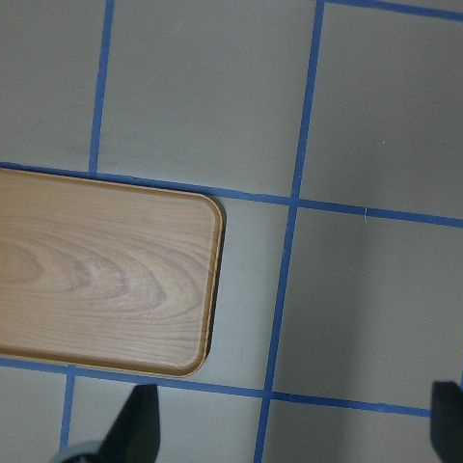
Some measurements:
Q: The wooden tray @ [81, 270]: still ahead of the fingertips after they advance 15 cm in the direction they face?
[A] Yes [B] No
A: [A]
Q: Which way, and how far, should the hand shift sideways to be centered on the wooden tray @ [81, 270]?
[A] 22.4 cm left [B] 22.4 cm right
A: [A]
